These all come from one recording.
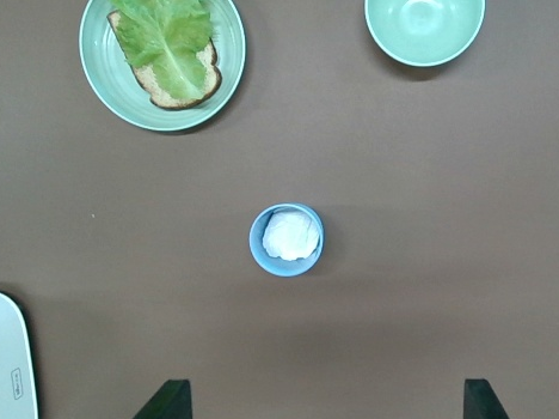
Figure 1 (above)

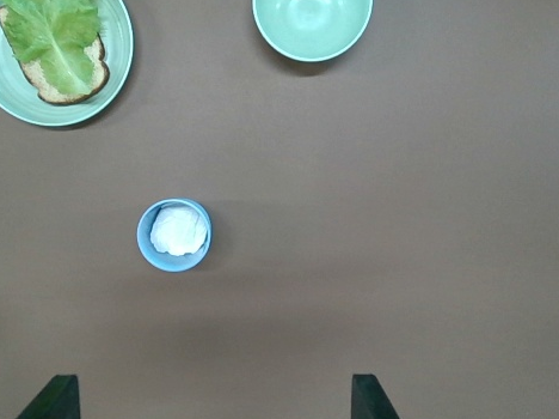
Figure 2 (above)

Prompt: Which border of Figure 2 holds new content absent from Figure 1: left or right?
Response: right

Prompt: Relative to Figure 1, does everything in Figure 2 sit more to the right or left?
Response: left

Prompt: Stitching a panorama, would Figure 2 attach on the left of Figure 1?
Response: no

